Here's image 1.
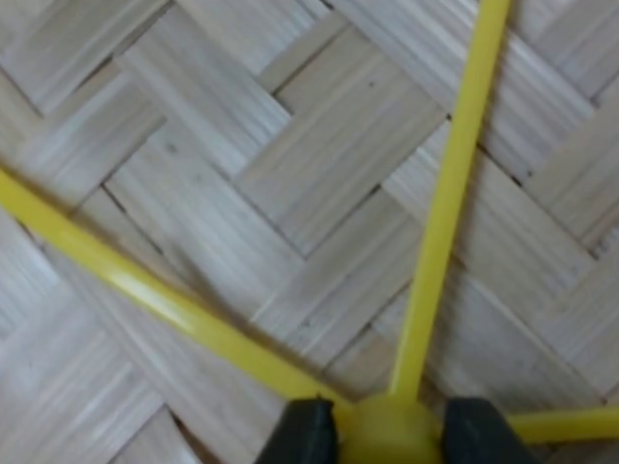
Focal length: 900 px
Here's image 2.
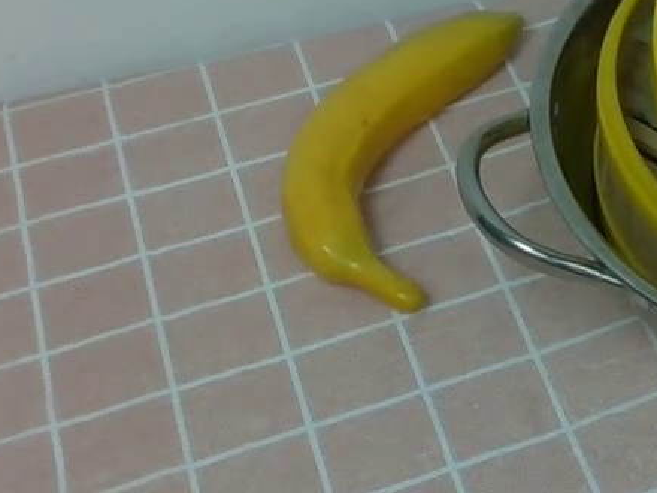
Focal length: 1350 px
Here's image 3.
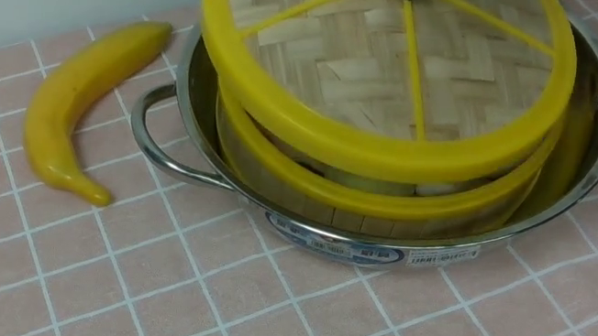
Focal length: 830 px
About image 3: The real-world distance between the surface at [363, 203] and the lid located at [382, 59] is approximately 81 millimeters.
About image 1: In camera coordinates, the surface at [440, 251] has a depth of 126 millimeters.
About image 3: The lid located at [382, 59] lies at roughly 475 millimeters from the camera.
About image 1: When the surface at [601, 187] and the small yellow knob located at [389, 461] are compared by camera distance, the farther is the surface at [601, 187].
